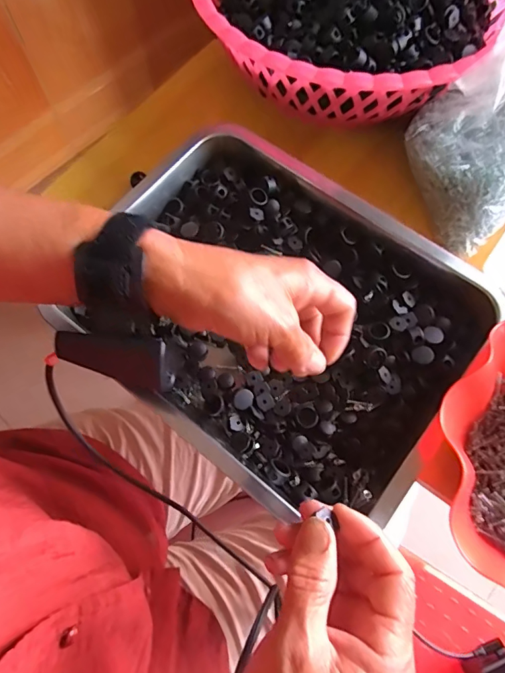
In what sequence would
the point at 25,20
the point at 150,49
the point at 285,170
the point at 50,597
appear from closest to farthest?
the point at 50,597, the point at 285,170, the point at 150,49, the point at 25,20

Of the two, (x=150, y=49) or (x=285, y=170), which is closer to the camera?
(x=285, y=170)

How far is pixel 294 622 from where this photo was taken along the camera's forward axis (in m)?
0.190

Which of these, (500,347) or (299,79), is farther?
(299,79)

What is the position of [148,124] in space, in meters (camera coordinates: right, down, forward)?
(-0.111, -0.224, 0.463)

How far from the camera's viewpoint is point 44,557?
27.0 cm

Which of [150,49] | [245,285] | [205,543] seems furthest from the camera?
[150,49]

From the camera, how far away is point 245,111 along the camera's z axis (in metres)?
0.515

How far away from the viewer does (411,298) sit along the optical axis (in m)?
0.360

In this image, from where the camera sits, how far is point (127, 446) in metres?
0.459

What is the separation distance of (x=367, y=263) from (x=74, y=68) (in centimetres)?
94.0

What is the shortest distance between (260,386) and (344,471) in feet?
0.292

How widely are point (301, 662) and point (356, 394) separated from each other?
194 mm

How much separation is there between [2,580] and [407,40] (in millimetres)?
495

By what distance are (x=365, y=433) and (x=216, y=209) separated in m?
0.227

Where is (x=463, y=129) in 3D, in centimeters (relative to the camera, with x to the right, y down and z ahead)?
(17.4, -17.1, 37.2)

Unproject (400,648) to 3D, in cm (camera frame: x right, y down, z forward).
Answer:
(6.5, 13.9, 19.0)

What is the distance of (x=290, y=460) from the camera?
31.9 centimetres

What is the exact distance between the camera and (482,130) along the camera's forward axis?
0.367 metres

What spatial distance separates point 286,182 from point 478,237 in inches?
6.87

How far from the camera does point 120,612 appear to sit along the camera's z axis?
291 mm

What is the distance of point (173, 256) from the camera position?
0.725 ft

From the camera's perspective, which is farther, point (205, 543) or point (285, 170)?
point (205, 543)
